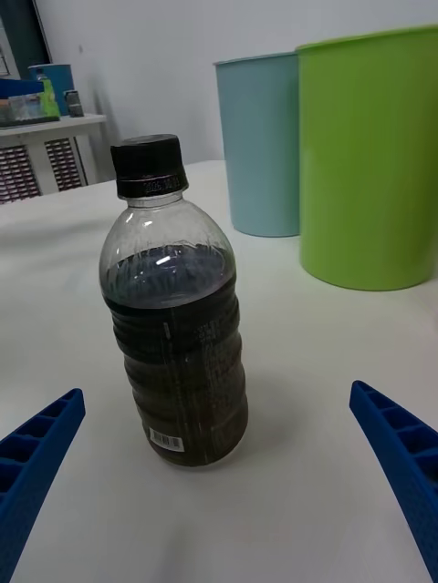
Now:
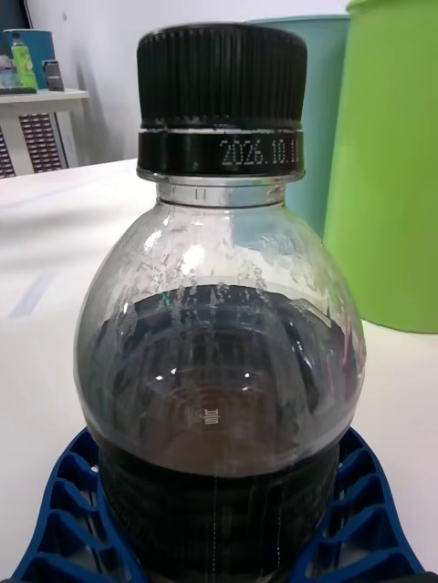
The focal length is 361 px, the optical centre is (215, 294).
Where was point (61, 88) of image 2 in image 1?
[81, 114]
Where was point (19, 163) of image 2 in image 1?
[46, 183]
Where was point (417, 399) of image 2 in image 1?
[362, 333]
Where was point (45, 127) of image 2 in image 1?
[65, 150]
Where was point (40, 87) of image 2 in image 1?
[62, 114]
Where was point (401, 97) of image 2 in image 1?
[333, 114]
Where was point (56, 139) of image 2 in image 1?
[76, 160]
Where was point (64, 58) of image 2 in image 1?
[82, 87]
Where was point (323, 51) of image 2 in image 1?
[288, 79]
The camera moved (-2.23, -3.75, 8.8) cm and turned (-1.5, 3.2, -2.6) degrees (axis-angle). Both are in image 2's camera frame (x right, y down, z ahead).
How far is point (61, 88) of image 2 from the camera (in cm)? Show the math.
Match in image 1: (81, 114)
Lens distortion: small
Corrected for the turn = (81, 114) rotated by (1.5, -3.2, 2.6) degrees = (64, 91)
Parallax in x = 64 − 61 = 3 px, too small to triangulate
Estimated depth ≈ 136.5 cm
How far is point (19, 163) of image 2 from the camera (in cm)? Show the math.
Match in image 1: (46, 183)
Lens distortion: small
Corrected for the turn = (46, 183) rotated by (1.5, -3.2, 2.6) degrees = (25, 161)
Parallax in x = 25 − 19 = 6 px, too small to triangulate
Estimated depth ≈ 138.7 cm
